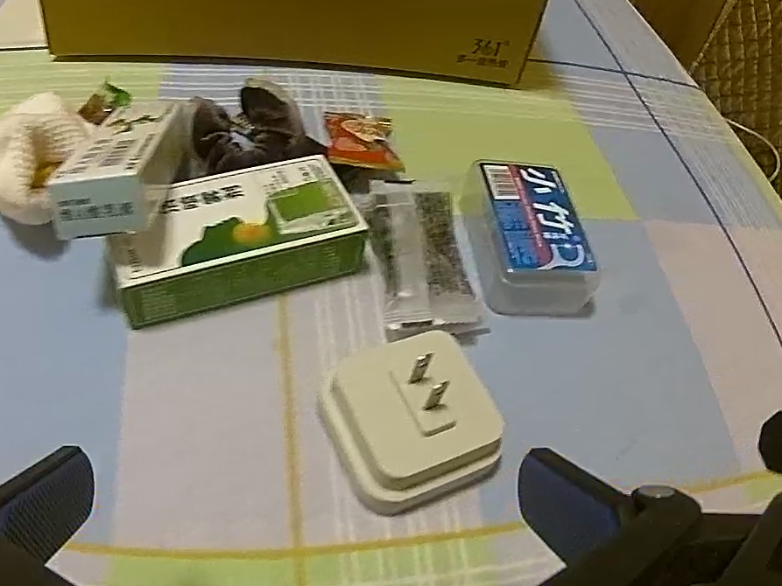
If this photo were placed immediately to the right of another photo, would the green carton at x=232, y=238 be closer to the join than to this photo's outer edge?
yes

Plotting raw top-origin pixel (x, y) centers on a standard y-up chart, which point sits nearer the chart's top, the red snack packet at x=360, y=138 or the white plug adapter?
the white plug adapter

